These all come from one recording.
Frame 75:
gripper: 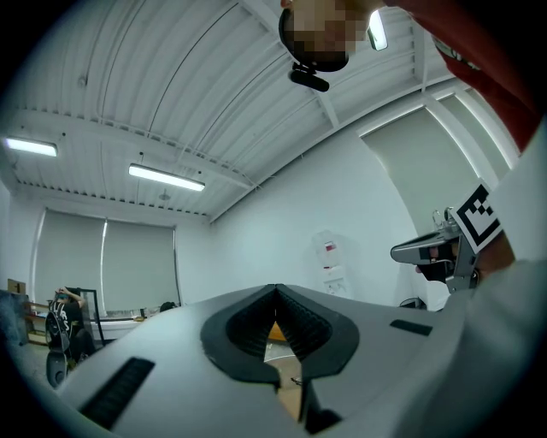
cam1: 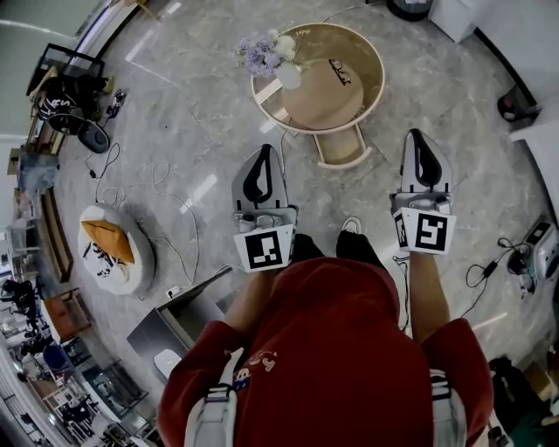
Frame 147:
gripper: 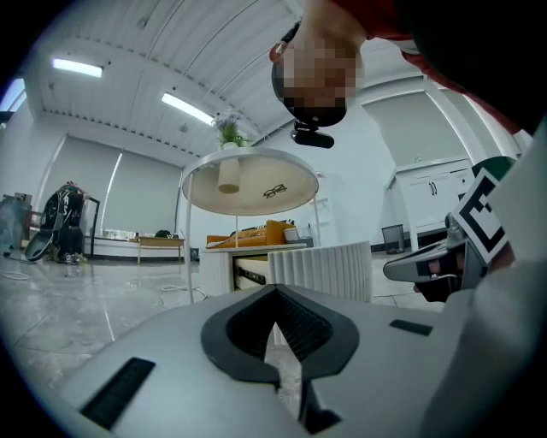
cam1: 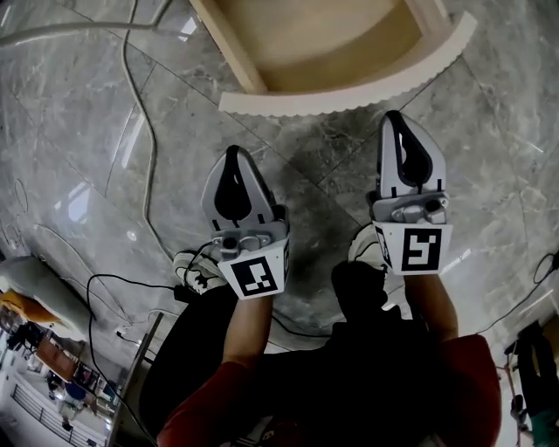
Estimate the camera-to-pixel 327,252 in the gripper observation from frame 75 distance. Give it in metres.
roughly 1.49 metres
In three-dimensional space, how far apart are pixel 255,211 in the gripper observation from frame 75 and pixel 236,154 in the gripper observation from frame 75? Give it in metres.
roughly 1.16 metres
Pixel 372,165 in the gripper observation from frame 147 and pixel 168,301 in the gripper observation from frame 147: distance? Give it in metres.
roughly 2.43 metres
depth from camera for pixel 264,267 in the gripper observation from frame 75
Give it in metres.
roughly 2.39 metres
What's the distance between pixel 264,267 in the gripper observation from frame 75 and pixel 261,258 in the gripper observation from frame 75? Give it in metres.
roughly 0.17 metres
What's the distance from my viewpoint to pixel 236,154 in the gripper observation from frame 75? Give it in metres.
roughly 2.13 metres
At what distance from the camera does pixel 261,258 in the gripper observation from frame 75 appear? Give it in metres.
roughly 2.45 metres
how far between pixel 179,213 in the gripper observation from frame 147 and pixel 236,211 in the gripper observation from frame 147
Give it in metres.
roughly 3.14 metres
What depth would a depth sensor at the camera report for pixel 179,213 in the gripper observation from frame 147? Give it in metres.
roughly 2.97 metres
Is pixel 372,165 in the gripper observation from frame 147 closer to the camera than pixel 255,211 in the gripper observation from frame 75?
yes
